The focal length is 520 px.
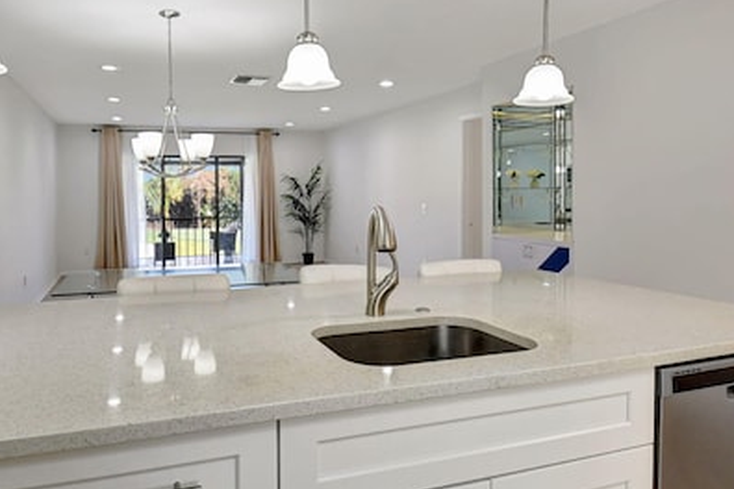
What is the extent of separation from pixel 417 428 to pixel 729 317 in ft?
3.75

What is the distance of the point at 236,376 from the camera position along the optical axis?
1077 mm

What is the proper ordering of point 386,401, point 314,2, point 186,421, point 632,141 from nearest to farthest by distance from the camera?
1. point 186,421
2. point 386,401
3. point 314,2
4. point 632,141

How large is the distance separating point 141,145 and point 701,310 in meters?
3.91

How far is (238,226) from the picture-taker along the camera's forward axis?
29.6 feet

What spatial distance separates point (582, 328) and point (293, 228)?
317 inches

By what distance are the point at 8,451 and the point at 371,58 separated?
4.11 meters

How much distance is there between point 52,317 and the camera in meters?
1.47

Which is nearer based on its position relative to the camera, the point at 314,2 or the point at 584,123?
the point at 314,2

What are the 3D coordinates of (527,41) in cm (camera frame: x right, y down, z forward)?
(120, -157, 407)

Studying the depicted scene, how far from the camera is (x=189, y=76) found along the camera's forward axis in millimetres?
4756

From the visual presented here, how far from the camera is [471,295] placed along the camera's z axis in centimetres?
201

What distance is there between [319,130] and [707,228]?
697 centimetres

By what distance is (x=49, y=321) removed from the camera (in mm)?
1432

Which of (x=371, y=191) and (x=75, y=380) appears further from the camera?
(x=371, y=191)

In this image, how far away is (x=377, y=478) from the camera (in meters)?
1.09

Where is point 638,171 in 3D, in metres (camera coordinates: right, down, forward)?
(1.70, -0.49, 3.57)

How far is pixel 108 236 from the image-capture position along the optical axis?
7798 millimetres

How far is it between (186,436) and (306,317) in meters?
0.71

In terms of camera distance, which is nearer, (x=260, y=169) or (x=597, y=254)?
(x=597, y=254)

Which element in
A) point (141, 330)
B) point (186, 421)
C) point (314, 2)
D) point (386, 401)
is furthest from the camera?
point (314, 2)

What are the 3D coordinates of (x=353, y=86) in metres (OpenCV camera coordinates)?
(-0.17, -1.71, 5.45)

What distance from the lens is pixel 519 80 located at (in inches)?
173
